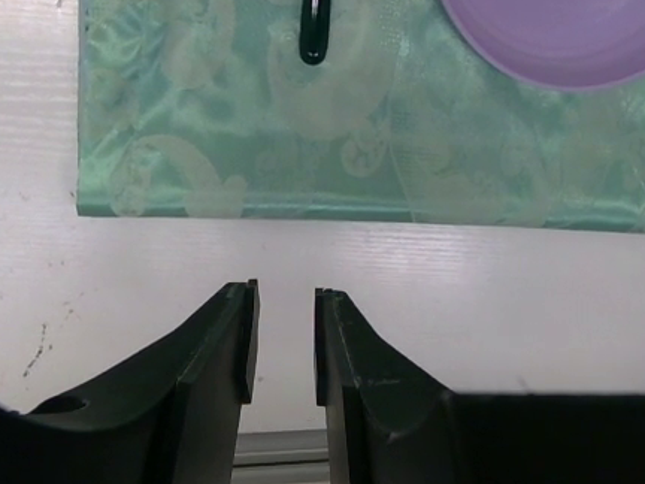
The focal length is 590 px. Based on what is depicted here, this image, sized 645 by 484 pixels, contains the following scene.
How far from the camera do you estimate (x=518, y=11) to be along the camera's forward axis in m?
0.320

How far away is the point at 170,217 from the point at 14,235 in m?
0.086

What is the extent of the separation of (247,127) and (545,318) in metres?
0.255

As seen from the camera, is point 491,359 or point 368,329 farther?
point 491,359

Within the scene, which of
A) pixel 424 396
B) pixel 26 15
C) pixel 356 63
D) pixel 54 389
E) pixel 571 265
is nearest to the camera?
pixel 424 396

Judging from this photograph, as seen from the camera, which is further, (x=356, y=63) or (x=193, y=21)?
(x=356, y=63)

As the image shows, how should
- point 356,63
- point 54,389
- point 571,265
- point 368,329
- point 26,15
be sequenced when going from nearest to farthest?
point 368,329
point 26,15
point 356,63
point 54,389
point 571,265

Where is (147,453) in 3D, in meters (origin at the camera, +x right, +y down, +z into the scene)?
(-0.020, 0.024, 0.066)

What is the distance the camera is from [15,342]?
342 mm

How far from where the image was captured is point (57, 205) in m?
0.314

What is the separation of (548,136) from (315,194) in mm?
146

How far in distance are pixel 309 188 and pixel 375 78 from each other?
0.233ft

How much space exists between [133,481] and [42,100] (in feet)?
0.909

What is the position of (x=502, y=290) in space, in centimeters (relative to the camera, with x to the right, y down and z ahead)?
(12.2, 3.3, 40.3)

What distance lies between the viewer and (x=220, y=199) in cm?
32.5

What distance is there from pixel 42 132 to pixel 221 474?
0.793ft

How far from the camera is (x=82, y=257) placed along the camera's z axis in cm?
32.9

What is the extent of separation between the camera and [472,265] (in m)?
0.389

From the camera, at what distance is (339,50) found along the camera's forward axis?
1.023ft

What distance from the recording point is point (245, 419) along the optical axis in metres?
0.402

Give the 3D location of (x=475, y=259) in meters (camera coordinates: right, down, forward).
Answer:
(0.100, 0.011, 0.387)

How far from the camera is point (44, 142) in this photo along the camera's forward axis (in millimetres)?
299

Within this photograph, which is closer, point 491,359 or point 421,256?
point 421,256
